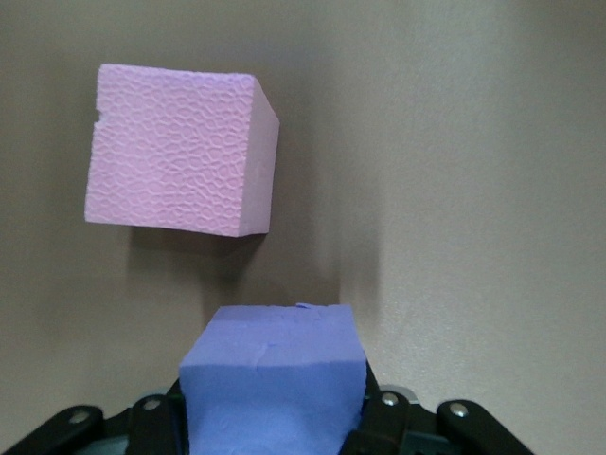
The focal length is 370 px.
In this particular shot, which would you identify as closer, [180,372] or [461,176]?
[180,372]

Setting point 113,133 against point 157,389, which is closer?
point 113,133

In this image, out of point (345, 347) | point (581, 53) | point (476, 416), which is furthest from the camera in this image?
point (581, 53)

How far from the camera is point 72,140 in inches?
8.06

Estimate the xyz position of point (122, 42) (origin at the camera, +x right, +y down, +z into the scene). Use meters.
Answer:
(-0.102, -0.104, 0.203)

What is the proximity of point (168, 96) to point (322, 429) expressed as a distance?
129mm

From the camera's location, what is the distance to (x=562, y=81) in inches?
7.31

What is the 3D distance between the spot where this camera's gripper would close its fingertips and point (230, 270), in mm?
58

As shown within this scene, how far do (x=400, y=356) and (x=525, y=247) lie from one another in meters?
0.086

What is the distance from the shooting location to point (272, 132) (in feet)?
0.582

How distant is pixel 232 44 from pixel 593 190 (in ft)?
0.667

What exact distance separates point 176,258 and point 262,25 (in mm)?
135

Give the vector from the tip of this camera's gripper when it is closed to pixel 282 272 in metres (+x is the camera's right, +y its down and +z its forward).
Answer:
(-0.001, -0.037, 0.032)

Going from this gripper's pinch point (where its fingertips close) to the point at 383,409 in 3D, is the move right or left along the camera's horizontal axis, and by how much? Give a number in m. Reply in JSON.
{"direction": "right", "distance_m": 0.034}

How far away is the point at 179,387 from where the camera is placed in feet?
0.410

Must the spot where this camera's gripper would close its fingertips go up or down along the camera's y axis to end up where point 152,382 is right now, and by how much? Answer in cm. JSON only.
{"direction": "down", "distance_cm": 2.5}

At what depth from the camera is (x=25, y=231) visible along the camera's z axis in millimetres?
206

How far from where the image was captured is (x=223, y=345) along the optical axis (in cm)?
12.8

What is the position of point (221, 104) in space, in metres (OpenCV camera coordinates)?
(-0.031, -0.046, 0.135)

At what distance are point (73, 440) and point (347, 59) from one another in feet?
0.638

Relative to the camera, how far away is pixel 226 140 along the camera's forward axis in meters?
0.134

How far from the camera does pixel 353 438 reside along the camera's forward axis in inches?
3.48

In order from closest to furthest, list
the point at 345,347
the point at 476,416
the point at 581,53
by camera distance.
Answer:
the point at 476,416 < the point at 345,347 < the point at 581,53

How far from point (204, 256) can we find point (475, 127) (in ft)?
0.519

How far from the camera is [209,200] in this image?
0.440 feet

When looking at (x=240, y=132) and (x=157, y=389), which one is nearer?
(x=240, y=132)

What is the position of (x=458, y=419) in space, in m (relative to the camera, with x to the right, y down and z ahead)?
(0.043, 0.053, 0.101)
